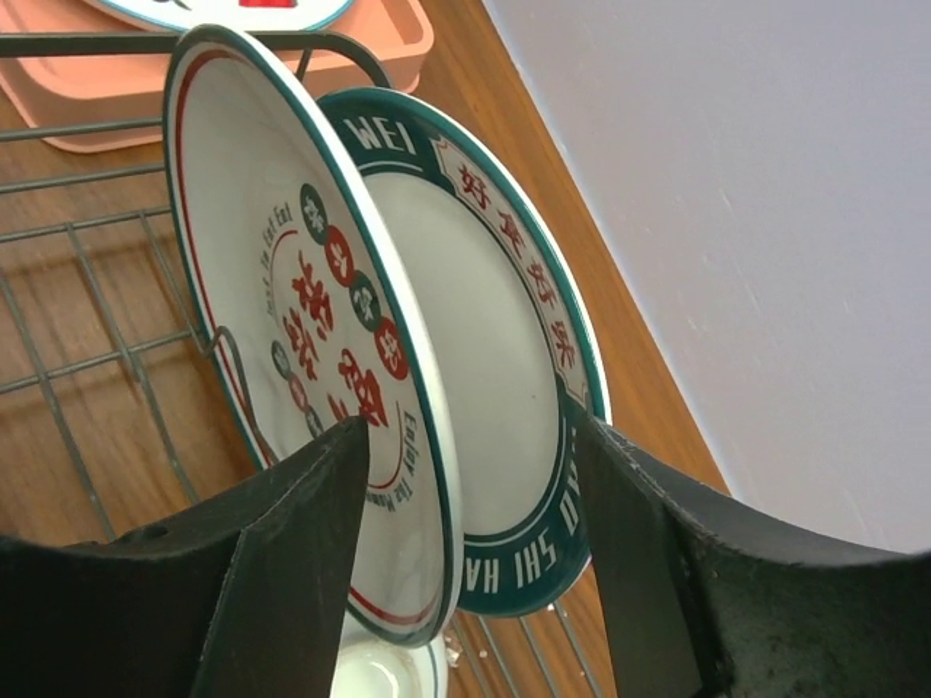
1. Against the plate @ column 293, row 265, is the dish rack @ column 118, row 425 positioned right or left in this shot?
Left.
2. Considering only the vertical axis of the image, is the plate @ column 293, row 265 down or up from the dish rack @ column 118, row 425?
Up.
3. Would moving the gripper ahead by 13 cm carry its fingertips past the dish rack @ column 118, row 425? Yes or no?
Yes.
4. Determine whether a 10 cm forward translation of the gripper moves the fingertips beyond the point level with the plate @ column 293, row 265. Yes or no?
Yes.
